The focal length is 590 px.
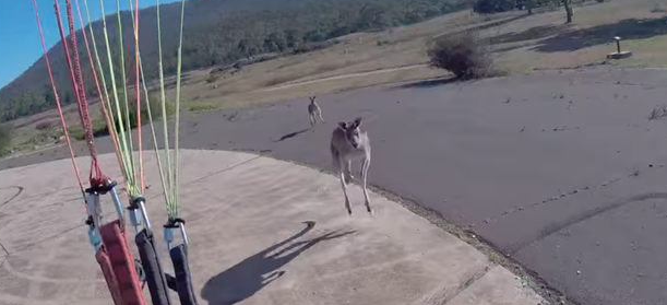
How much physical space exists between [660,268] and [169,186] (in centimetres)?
666

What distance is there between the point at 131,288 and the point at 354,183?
981 cm

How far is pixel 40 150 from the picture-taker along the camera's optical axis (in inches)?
891

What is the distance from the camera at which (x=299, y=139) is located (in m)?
16.6

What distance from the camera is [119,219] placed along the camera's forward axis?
248cm

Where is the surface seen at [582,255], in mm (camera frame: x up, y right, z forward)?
(-1347, 3262, 7837)

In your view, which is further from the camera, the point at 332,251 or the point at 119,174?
the point at 119,174

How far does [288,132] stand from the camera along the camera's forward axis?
58.5ft

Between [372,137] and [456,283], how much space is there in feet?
28.4

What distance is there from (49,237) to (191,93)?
38.1m

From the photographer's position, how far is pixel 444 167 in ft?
40.2

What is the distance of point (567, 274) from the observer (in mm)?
7438

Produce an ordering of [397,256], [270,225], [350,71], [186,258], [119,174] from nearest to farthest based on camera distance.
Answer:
1. [186,258]
2. [397,256]
3. [270,225]
4. [119,174]
5. [350,71]

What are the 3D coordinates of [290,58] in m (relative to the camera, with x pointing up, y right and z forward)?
(10.08, -4.59, 63.34)

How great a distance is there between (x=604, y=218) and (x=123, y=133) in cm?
804

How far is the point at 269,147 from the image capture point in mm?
16314

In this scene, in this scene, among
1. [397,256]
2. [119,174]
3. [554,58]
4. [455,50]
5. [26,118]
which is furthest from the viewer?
[26,118]

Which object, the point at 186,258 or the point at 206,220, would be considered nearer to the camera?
the point at 186,258

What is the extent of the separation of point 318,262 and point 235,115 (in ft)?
49.3

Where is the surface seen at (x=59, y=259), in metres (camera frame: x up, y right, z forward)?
(-1.81, -4.65, 9.86)

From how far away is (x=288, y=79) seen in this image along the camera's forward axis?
1787 inches

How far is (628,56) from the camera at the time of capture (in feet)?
81.8

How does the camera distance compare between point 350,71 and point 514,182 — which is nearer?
point 514,182
